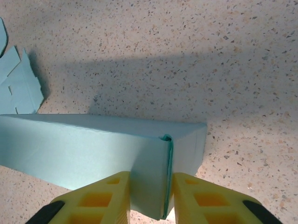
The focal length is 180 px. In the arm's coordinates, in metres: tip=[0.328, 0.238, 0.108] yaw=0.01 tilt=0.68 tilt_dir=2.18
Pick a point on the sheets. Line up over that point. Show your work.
Sheets: pixel (19, 89)
Where the gripper would land: (152, 181)
Gap right in the picture ≈ -0.293 m
Gap up in the picture ≈ 0.098 m
Picture right, in the arm's axes = (cos(yaw), sin(yaw)) = (cos(0.01), sin(0.01)) = (1.000, 0.010)
Picture up, in the arm's axes = (-sin(yaw), cos(yaw)) = (-0.010, 1.000)
Move = gap right × picture right + gap up × picture up = -0.293 × (1.000, 0.010) + 0.098 × (-0.010, 1.000) = (-0.294, 0.095) m
New position = tip + move = (0.328, 0.238) + (-0.294, 0.095) = (0.034, 0.333) m
Length of the move = √((-0.294)² + 0.095²) = 0.309 m
Lined up before moving (within 0.02 m)? 0.309 ≥ 0.02, so no
